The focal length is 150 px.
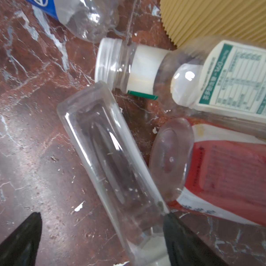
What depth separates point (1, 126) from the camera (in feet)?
0.441

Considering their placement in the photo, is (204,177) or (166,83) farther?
(166,83)

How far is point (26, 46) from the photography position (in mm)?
142

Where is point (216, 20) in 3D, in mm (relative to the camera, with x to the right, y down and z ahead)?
(61, -81, 132)

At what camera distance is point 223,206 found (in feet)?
0.377

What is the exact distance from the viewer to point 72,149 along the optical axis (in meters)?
0.152

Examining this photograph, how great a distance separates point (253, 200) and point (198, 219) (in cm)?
8.0

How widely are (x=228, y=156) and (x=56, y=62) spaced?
6.76 inches

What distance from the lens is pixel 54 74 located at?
0.489 ft

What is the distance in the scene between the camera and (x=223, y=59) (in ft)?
0.406

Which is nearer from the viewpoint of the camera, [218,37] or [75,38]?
[218,37]

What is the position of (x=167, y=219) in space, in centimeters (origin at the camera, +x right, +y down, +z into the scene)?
(1.9, 4.8, 9.5)

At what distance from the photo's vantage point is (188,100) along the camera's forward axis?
0.133m

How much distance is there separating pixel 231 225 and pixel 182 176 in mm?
130

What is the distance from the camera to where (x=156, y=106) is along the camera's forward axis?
6.86 inches

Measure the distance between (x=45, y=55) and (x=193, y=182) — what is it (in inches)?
6.94

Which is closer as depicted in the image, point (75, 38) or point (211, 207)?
point (211, 207)
